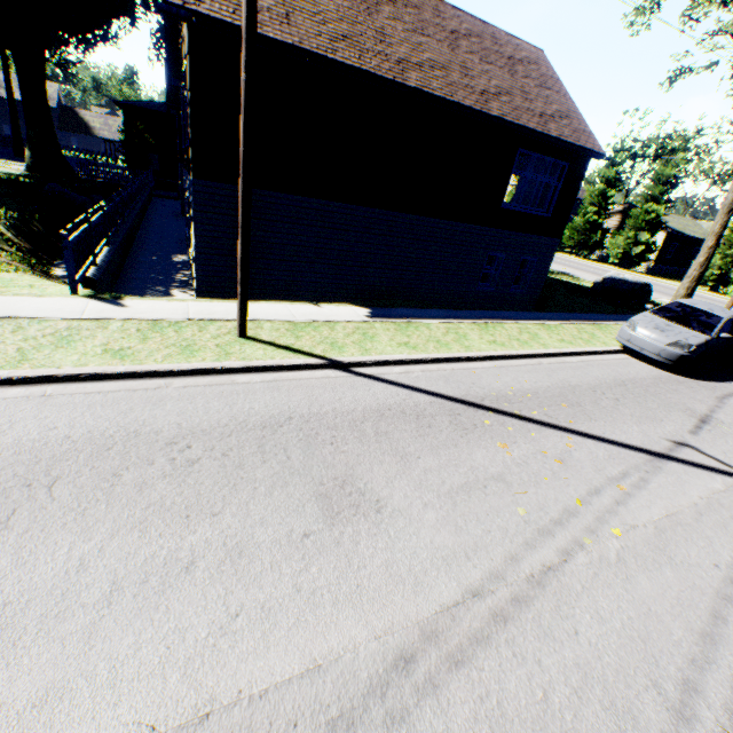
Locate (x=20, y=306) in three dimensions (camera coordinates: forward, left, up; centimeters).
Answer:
(662, 626, 109)

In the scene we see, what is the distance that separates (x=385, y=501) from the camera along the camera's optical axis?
404 centimetres

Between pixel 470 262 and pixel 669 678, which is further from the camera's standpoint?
pixel 470 262

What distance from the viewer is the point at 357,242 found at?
12.7m

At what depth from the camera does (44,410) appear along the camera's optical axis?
4.43 m

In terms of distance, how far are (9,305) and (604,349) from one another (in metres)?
13.7

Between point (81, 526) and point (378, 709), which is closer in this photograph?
point (378, 709)

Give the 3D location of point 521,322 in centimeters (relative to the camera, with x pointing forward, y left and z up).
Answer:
(1168, -495, 141)

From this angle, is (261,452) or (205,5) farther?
(205,5)

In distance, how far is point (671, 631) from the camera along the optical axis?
10.6ft

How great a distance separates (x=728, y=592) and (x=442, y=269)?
500 inches

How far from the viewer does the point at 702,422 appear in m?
7.37

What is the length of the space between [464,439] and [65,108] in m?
105

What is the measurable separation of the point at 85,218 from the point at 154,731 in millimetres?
10549

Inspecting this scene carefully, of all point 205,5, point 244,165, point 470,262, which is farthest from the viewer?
point 470,262

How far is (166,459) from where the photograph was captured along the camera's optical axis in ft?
13.3

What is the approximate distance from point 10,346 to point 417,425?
609 centimetres

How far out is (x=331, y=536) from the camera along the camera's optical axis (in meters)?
3.51

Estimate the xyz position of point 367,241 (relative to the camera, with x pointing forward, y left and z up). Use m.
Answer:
(12.86, -0.02, 4.40)

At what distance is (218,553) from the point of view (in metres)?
3.17

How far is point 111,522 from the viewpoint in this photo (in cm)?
326

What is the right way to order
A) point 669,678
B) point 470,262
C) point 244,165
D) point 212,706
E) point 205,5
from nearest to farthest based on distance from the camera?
point 212,706 < point 669,678 < point 244,165 < point 205,5 < point 470,262

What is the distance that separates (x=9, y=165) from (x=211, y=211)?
32.1 metres
